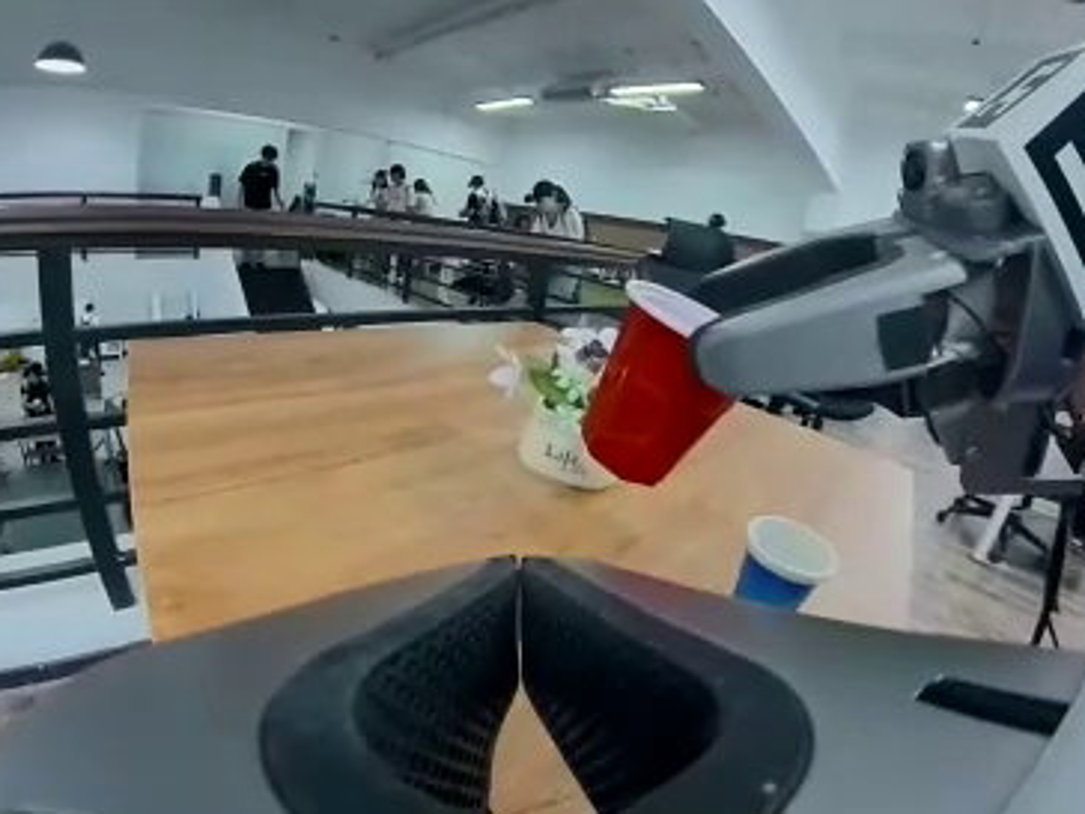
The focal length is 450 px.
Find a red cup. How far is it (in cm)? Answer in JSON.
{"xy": [651, 404], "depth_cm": 17.6}
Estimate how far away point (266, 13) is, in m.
4.119
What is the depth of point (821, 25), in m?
2.913
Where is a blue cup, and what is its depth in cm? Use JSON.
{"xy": [797, 553], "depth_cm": 31.4}
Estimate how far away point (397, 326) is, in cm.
101.2
